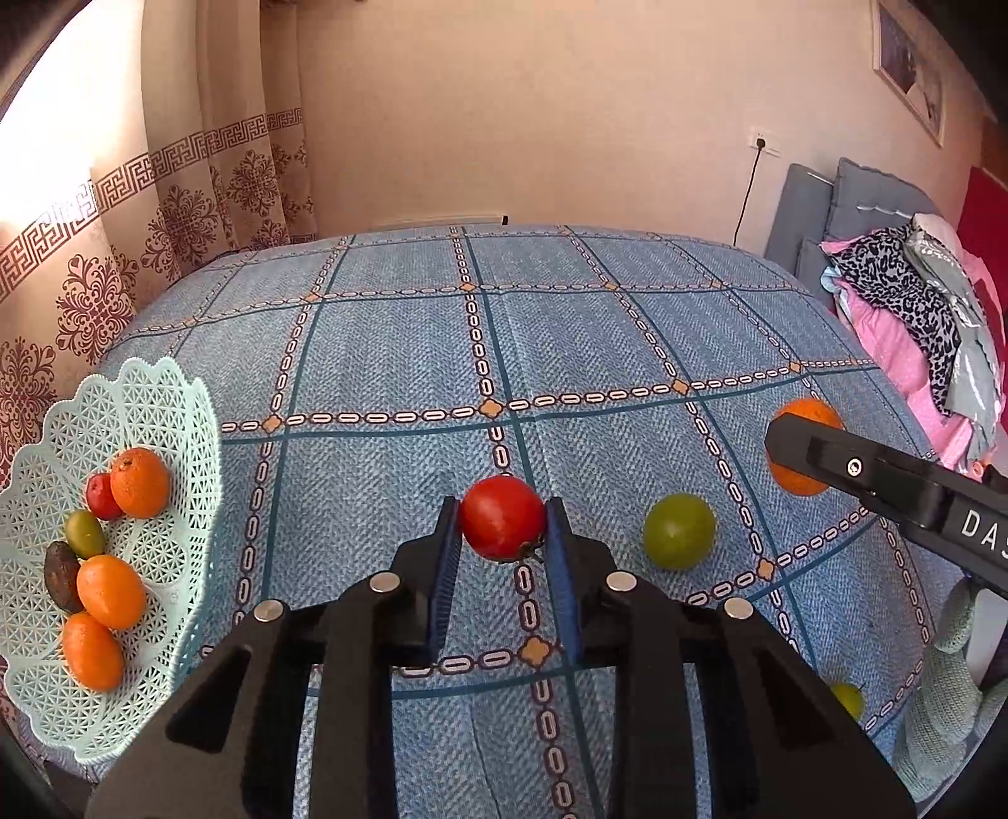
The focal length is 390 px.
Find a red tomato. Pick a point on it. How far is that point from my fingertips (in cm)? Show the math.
Where the fingertips would meet: pixel (498, 514), depth: about 13.1 cm
Red tomato: pixel (502, 516), depth: about 11.2 cm
Forward = object depth - fingertip depth = 11.2 - 13.1 = -1.9 cm
Right of the fingertips: about 0.1 cm
Down from the fingertips: about -0.4 cm
Straight-line distance = sqrt(forward^2 + right^2 + down^2) = sqrt((-1.9)^2 + 0.1^2 + (-0.4)^2) = 1.9 cm
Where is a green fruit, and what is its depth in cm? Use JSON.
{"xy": [680, 524], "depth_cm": 14.5}
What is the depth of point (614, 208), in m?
1.122
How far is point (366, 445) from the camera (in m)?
0.197
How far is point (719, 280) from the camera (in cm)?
35.1
